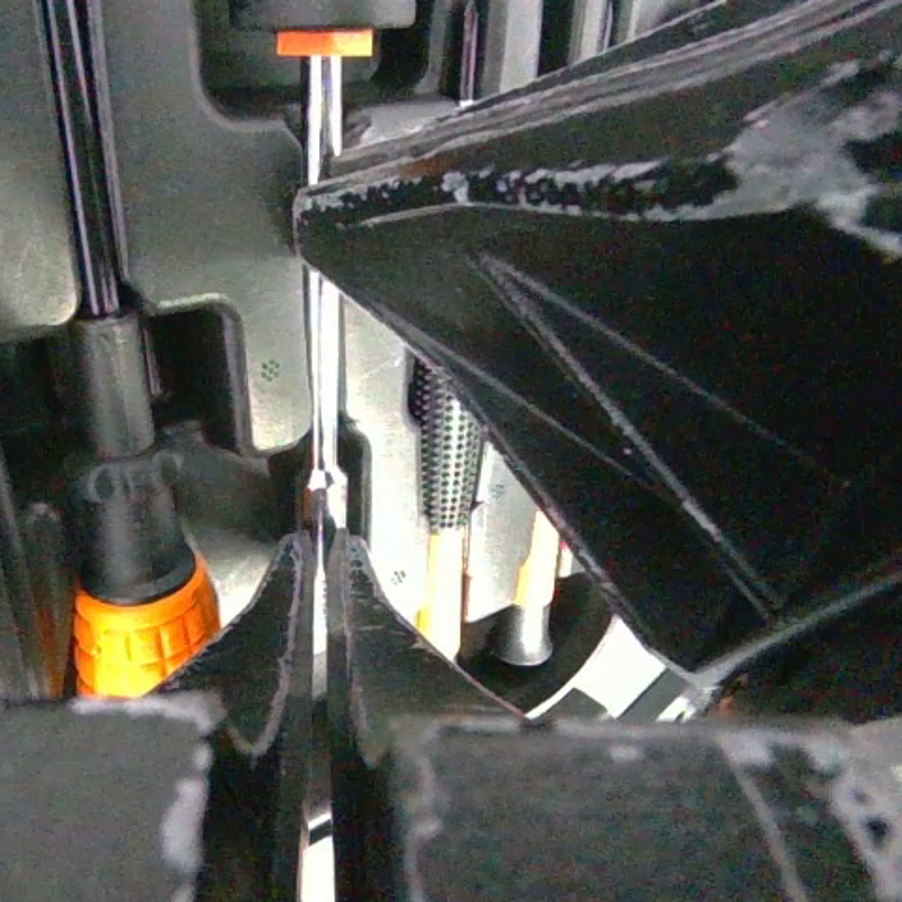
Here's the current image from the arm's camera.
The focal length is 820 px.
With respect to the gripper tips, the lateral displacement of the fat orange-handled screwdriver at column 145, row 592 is 0.027 metres left.
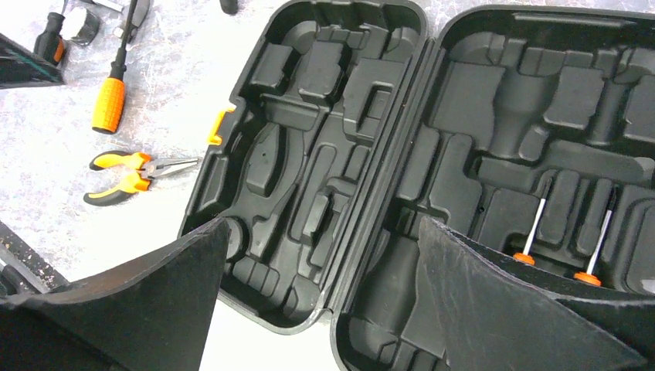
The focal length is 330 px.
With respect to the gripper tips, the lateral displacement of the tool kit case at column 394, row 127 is 0.047 metres right.
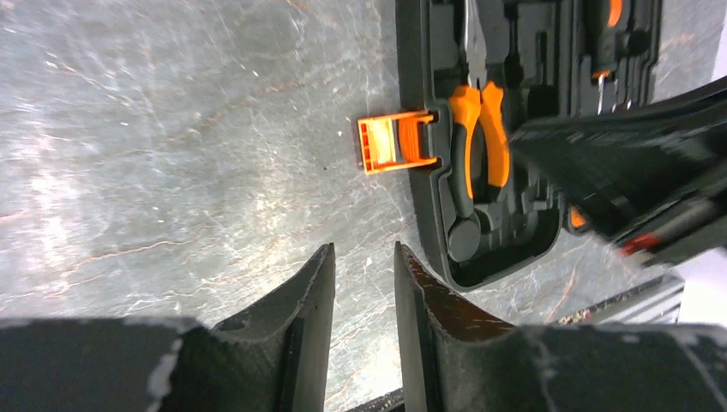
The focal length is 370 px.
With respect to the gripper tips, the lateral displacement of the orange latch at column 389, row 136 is 0.016 metres right.
